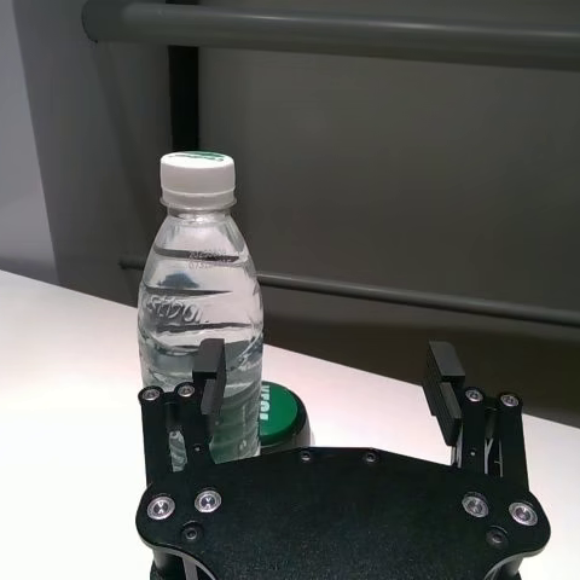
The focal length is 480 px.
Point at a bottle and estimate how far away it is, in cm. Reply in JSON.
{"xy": [198, 293], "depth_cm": 19.6}
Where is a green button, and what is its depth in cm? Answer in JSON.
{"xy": [279, 410], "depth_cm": 34.1}
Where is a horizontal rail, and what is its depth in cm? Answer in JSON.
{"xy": [493, 308], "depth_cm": 66.1}
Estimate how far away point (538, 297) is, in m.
0.800
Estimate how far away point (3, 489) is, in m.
0.306
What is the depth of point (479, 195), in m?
0.756
